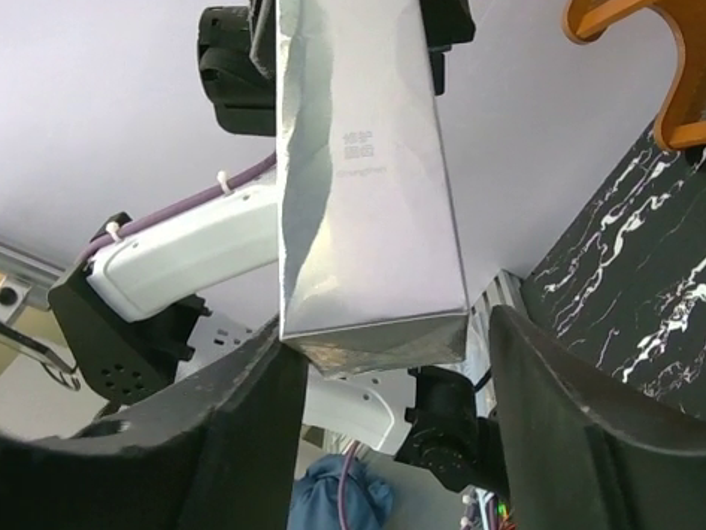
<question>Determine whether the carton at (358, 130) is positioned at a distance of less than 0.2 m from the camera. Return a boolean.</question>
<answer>True</answer>
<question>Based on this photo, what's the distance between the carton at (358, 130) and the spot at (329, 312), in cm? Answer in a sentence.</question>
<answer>The 3D distance between the carton at (358, 130) and the spot at (329, 312) comes to 4.1 cm.</answer>
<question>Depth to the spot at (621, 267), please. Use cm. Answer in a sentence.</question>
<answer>The distance between the lens and the spot at (621, 267) is 55.8 cm.</answer>
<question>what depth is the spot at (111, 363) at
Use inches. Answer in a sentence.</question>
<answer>In this image, the depth of the spot at (111, 363) is roughly 17.7 in.</answer>
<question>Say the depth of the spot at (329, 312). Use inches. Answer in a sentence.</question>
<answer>The spot at (329, 312) appears at a camera distance of 4.5 in.</answer>
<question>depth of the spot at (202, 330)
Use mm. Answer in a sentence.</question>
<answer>The range from the camera to the spot at (202, 330) is 490 mm.</answer>
